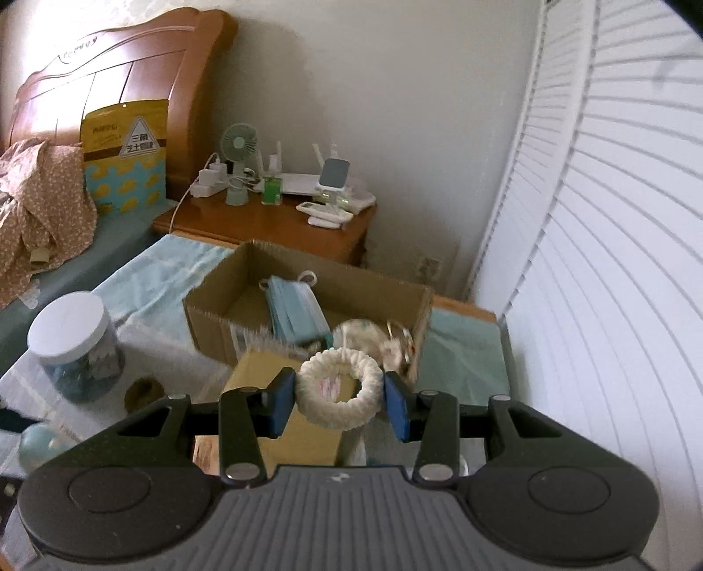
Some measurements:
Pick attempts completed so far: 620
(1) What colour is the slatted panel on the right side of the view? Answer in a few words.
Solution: It is white.
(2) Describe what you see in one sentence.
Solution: My black gripper holds a cream ring-shaped scrunchie in front of an open cardboard box, with a jar nearby and a wooden headboard and nightstand in the background.
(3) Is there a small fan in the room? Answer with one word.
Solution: Yes
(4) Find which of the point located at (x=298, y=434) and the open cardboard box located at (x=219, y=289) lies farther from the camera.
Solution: The open cardboard box.
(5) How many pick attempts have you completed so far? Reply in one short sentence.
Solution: I have completed 620 pick attempts so far.
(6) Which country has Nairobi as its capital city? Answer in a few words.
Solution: Kenya
